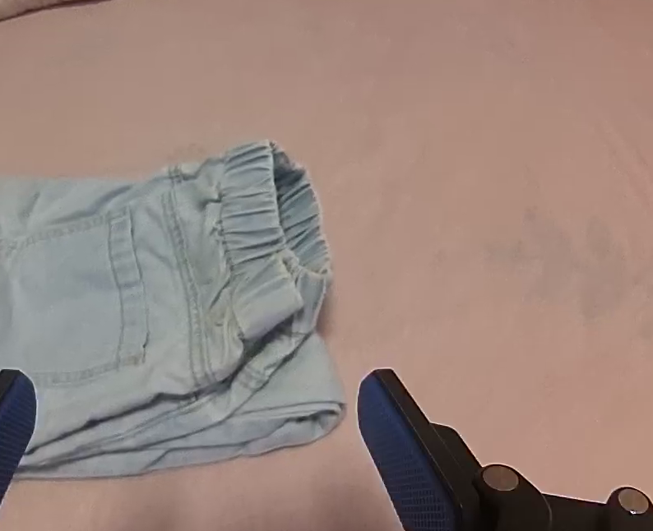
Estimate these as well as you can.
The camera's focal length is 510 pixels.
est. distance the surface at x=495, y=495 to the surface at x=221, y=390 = 15.8 cm
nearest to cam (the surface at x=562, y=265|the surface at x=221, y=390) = the surface at x=221, y=390
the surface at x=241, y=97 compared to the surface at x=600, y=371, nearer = the surface at x=600, y=371
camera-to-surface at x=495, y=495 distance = 7.9 cm
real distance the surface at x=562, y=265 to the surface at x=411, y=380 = 13.0 cm
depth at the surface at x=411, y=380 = 25.2 cm
